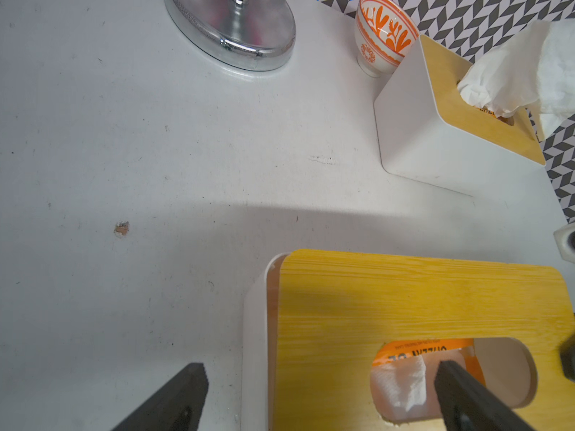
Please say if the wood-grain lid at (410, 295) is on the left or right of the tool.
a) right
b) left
a)
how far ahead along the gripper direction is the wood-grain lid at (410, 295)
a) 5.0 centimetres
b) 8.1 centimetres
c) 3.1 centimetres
a)
